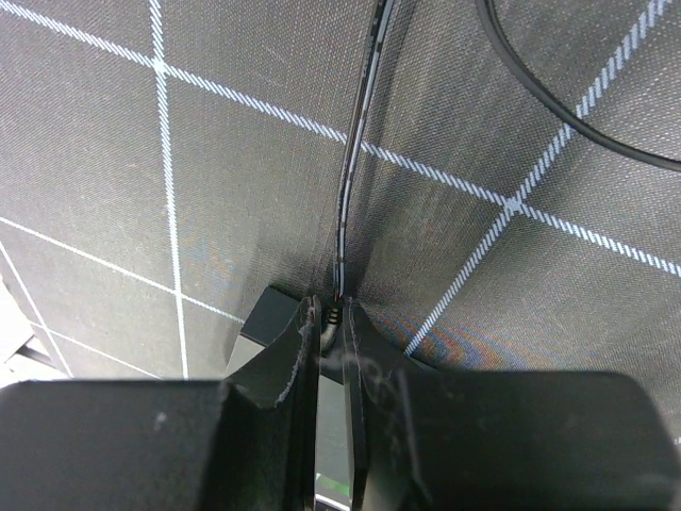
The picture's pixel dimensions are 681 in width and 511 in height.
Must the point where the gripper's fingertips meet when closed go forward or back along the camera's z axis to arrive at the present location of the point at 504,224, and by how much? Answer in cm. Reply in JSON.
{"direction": "back", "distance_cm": 3.5}

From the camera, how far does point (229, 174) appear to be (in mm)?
134

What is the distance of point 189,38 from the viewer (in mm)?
106

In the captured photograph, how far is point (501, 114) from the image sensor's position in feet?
0.313

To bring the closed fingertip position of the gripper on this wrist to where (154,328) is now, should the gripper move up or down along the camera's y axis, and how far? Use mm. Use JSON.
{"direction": "down", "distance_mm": 20}

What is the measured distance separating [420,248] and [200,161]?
75 millimetres

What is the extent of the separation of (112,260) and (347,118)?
5.54 inches

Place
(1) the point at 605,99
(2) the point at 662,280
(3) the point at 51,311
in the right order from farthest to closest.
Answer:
1. (3) the point at 51,311
2. (2) the point at 662,280
3. (1) the point at 605,99

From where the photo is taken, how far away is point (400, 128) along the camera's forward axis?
10.5cm

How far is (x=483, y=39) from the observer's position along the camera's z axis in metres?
0.086

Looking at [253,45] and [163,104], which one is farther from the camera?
[163,104]

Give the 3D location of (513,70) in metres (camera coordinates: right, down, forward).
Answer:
(0.036, -0.039, 0.088)

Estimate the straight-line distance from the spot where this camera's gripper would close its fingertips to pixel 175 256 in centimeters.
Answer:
7.3

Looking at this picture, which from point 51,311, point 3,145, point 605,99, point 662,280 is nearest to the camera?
point 605,99

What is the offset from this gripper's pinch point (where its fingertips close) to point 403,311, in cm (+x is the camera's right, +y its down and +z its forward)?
(2.6, 0.1, 0.3)

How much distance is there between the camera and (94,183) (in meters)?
0.158

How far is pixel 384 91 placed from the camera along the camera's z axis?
0.328 ft

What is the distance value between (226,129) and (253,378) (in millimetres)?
76

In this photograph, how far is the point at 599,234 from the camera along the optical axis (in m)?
0.108

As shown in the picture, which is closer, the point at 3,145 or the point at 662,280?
the point at 662,280

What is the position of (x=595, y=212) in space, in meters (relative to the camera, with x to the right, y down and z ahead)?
(0.064, -0.011, 0.104)

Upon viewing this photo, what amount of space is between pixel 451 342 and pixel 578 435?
129mm

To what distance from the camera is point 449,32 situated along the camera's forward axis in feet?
0.287

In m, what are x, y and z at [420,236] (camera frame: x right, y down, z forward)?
(0.024, -0.006, 0.127)

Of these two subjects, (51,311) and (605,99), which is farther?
(51,311)

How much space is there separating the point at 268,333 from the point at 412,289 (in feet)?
0.183

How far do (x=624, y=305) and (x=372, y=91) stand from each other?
0.310ft
